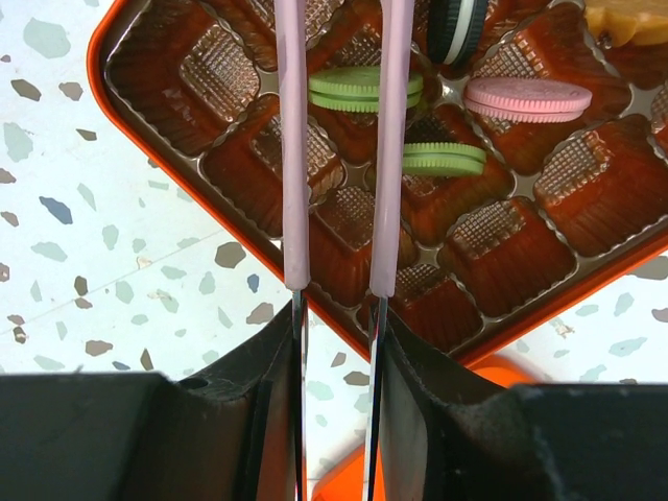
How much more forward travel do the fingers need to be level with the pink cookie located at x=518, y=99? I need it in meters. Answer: 0.047 metres.
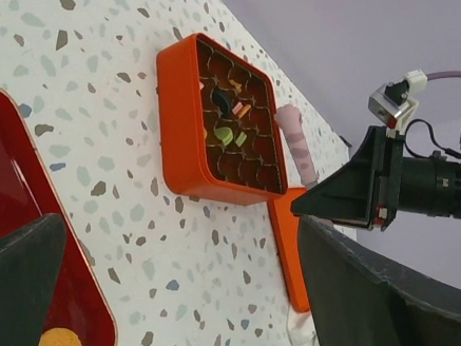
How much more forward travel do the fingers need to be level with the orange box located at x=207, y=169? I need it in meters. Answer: 0.192 metres.
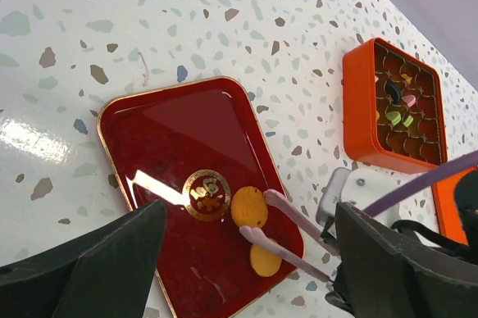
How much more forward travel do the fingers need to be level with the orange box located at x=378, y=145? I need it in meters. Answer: 0.218 metres.
